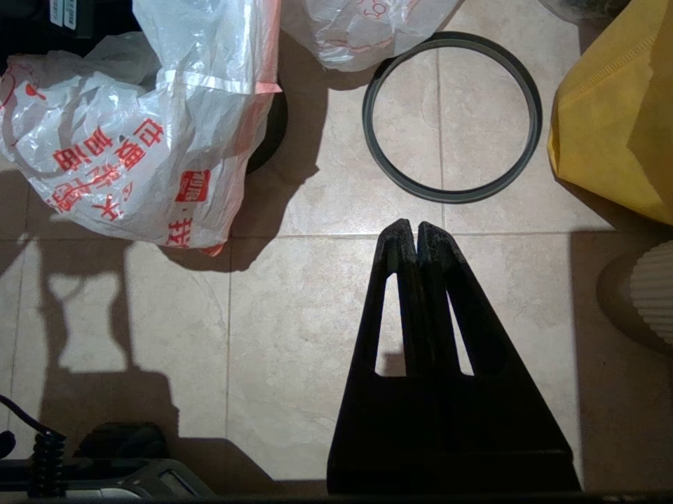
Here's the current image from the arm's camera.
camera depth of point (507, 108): 636 millimeters
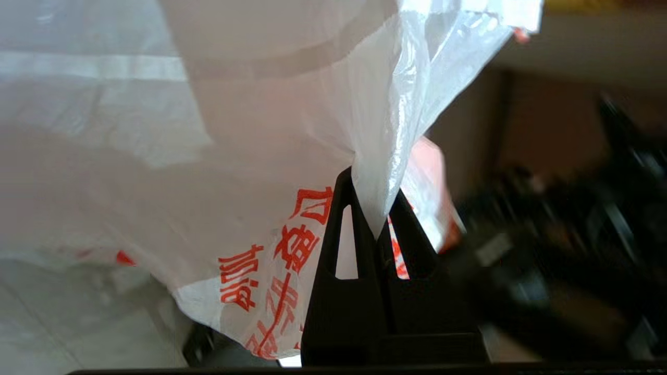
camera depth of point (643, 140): 441 millimeters
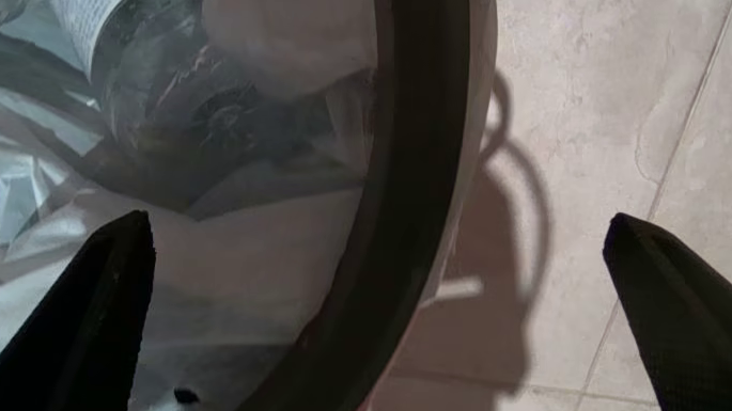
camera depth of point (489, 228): 435 millimeters
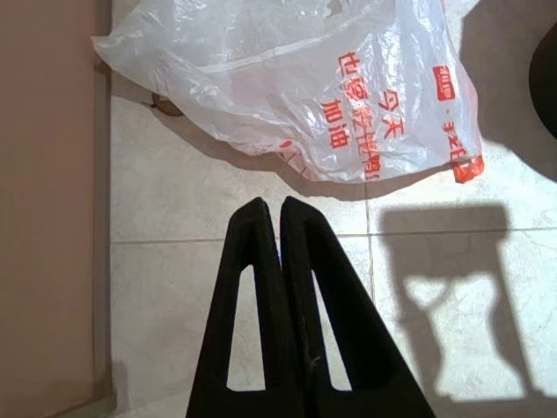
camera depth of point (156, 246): 662 millimeters
